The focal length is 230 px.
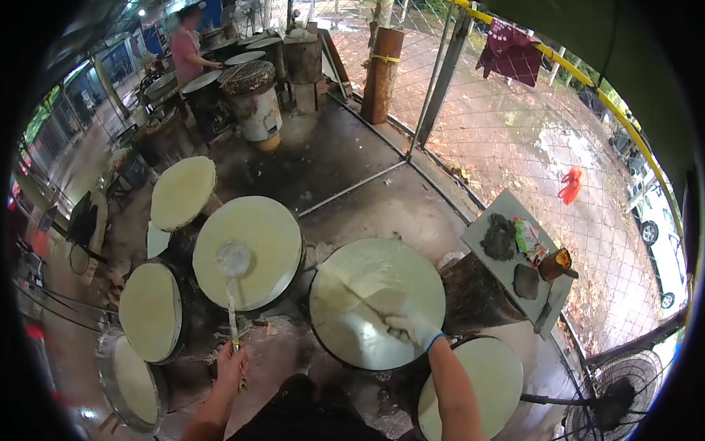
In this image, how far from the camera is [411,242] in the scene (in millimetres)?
1589

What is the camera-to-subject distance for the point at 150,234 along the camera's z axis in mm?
1000

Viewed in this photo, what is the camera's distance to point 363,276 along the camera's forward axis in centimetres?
63.6

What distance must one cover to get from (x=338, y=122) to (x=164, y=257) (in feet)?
6.52

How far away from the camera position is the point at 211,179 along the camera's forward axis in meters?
0.75

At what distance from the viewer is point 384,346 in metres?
0.55

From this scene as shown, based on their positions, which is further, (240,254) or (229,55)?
(229,55)

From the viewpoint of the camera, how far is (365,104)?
2.24 meters

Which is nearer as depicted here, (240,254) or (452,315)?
(240,254)

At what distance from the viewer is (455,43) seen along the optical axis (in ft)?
4.12

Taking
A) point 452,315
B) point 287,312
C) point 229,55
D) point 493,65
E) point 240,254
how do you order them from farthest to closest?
point 229,55 → point 493,65 → point 452,315 → point 287,312 → point 240,254

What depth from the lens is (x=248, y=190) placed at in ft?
6.12

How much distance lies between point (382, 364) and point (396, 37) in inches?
92.35

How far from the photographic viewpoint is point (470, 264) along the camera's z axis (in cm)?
77.5

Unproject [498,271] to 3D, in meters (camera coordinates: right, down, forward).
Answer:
(0.447, 0.155, 0.579)

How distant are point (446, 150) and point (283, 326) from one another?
7.405 feet

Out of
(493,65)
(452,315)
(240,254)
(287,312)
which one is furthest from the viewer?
(493,65)

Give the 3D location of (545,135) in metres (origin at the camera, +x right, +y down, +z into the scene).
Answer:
(3.857, -1.727, 3.096)

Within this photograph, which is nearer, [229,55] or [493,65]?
[493,65]

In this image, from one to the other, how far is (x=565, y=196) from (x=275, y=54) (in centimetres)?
300.2

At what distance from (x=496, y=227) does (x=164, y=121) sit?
2.46 meters

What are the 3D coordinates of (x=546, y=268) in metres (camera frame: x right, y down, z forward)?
(0.656, 0.159, 0.550)

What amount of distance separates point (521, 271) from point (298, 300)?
0.80 m
